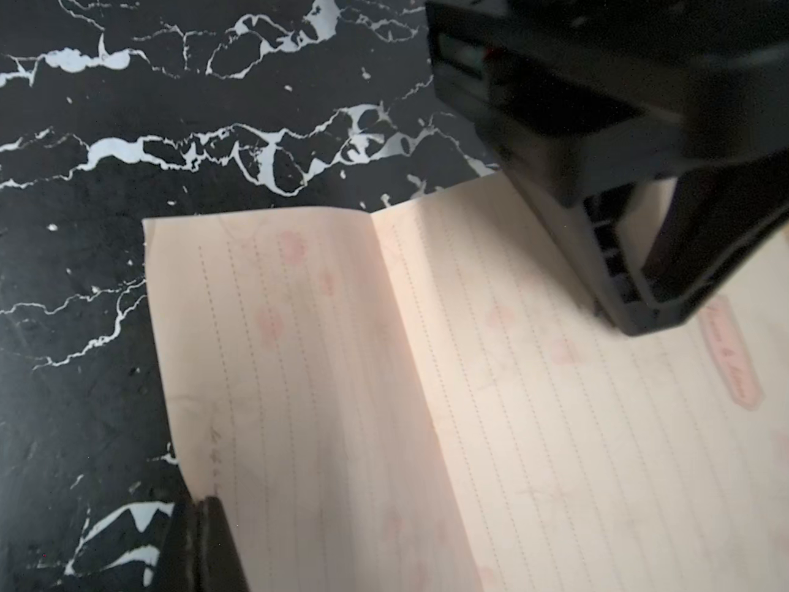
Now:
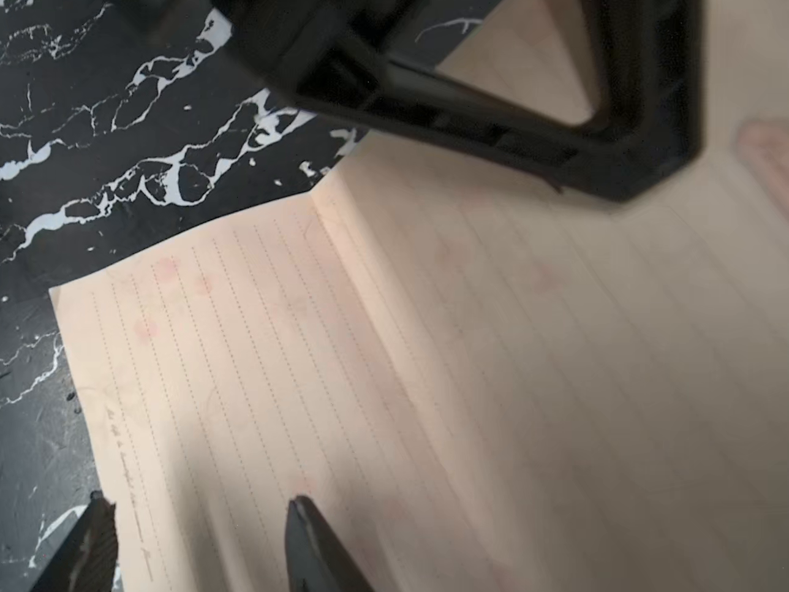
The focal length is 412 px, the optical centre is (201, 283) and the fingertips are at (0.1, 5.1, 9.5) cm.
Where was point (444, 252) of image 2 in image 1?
[494, 313]
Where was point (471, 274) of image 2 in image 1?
[513, 336]
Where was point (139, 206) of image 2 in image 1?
[231, 175]
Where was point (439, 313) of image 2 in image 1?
[479, 361]
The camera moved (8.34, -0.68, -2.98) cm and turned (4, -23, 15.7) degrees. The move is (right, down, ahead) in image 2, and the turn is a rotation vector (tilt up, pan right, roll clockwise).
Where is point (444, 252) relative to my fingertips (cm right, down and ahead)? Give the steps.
Match in image 1: (494, 313)
Lens distortion: small
Without the rotation = (494, 313) rotated by (-4, 23, -15.7) degrees = (869, 210)
Disparity in x = 869 − 444 = 425 px
Pixels from centre = 869 − 201 = 668 px
Depth = (focal length × move right − pixels from centre × move ahead) / disparity = (412 × 8.34 − 668 × (-2.98)) / 425 = (3436.08 − (-1990.64)) / 425 = 5426.72 / 425 = 12.8 cm
Right of the camera = (x − centre x) × depth / focal length = (444 − 201) × 12.8 / 412 = 7.5 cm
Down from the camera = (y − centre y) × depth / focal length = (252 − 283) × 12.8 / 412 = -1.0 cm
Offset = (right, down, depth) − fingertips = (7.5, -1.0, 12.8) − (0.1, 5.1, 9.5) = (7.4, -6.1, 3.3) cm
Between the fingers? no
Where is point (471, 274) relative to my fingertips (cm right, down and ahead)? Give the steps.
Match in image 1: (513, 336)
Lens distortion: small
Without the rotation = (513, 336) rotated by (-4, 23, -15.7) degrees = (932, 234)
Disparity in x = 932 − 471 = 461 px
Pixels from centre = 932 − 201 = 731 px
Depth = (focal length × move right − pixels from centre × move ahead) / disparity = (412 × 8.34 − 731 × (-2.98)) / 461 = (3436.08 − (-2178.38)) / 461 = 5614.46 / 461 = 12.2 cm
Right of the camera = (x − centre x) × depth / focal length = (471 − 201) × 12.2 / 412 = 8.0 cm
Down from the camera = (y − centre y) × depth / focal length = (274 − 283) × 12.2 / 412 = -0.3 cm
Offset = (right, down, depth) − fingertips = (8.0, -0.3, 12.2) − (0.1, 5.1, 9.5) = (7.9, -5.4, 2.7) cm
Between the fingers? no
